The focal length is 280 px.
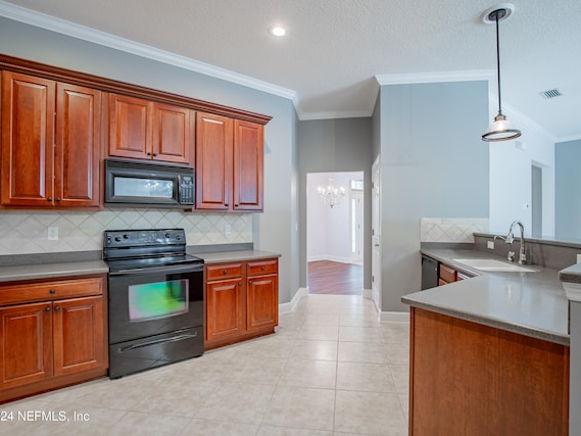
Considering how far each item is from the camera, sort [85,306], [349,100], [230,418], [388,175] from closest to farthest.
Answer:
1. [230,418]
2. [85,306]
3. [388,175]
4. [349,100]

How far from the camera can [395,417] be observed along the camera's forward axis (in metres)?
1.83

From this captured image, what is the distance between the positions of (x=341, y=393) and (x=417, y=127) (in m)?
3.05

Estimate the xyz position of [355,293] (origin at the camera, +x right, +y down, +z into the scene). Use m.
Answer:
(1.19, 1.35, 4.98)

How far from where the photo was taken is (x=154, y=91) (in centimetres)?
270

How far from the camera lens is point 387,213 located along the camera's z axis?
138 inches

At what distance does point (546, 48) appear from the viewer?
8.96ft

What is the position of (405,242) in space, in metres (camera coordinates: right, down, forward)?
(1.47, 0.31, 3.48)

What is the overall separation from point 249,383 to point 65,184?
7.26 feet

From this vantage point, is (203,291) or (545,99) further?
(545,99)

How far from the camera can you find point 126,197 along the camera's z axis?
2618 mm

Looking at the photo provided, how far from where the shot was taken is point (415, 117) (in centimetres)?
344

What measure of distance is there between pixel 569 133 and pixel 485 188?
3.98m

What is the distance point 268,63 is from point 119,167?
1949 millimetres

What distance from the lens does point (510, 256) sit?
2.45m

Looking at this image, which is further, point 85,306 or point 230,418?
point 85,306

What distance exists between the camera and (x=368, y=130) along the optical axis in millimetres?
4641

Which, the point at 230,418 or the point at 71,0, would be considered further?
the point at 71,0

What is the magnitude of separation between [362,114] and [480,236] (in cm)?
261

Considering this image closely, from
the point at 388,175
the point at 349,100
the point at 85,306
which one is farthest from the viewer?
the point at 349,100

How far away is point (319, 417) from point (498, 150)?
14.3ft

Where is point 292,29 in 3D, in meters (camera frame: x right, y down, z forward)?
(0.03, -1.76, 2.61)

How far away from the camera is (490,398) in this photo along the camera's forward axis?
1.04 m
